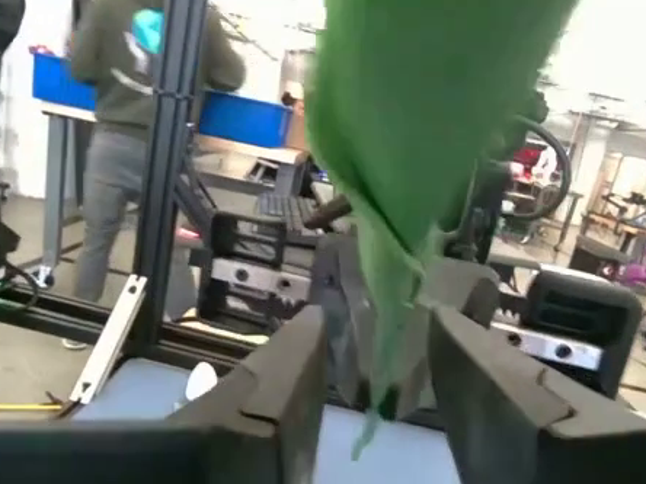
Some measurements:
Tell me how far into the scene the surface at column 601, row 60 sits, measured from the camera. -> About 12.8 ft.
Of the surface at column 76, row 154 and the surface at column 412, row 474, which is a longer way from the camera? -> The surface at column 76, row 154.
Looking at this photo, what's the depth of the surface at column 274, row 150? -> About 7.4 ft.
